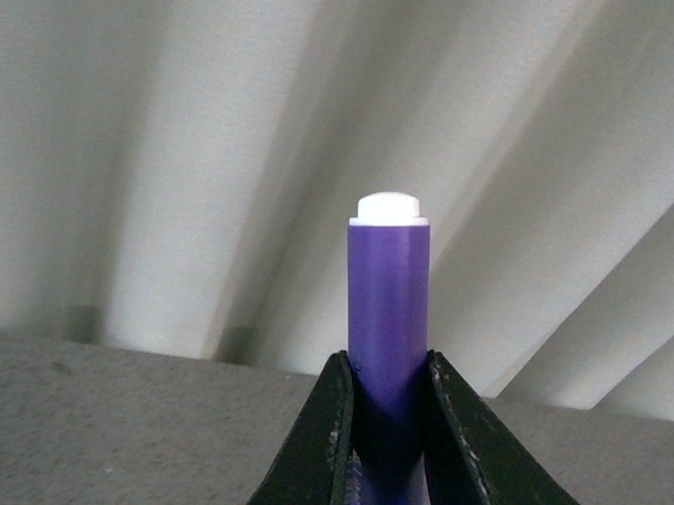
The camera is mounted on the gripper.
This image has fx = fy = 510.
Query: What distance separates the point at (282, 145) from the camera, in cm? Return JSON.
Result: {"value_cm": 31.3}
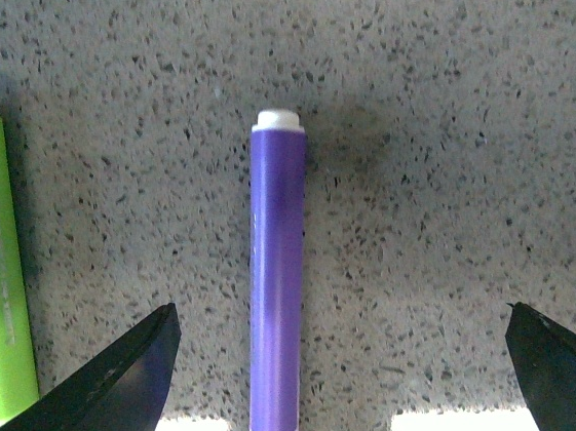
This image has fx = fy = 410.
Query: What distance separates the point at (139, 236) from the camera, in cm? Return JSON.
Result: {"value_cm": 13.2}
